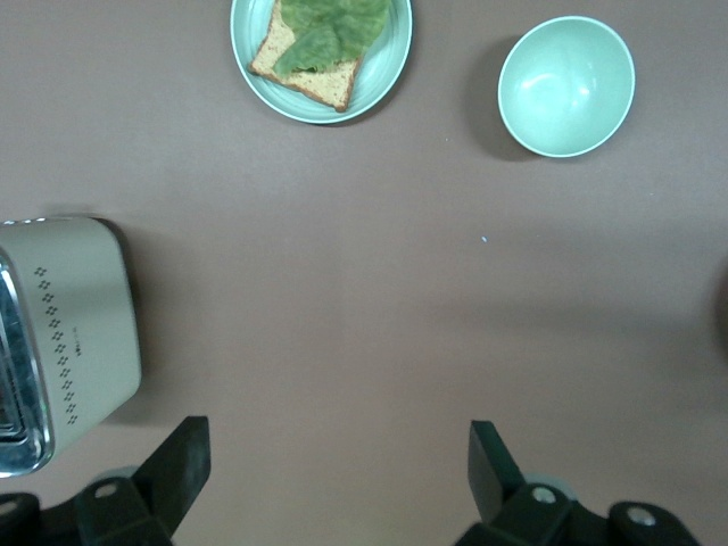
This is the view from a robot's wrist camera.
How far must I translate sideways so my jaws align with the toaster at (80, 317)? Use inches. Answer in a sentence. The side offset from the fingertips to the toaster at (80, 317) works out to 11.7 inches left.
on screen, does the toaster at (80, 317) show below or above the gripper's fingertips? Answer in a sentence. In the photo, the toaster at (80, 317) is above the gripper's fingertips.
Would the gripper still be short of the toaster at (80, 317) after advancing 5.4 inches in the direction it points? yes
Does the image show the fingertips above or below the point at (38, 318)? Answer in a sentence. The fingertips appear below the point at (38, 318) in the image.
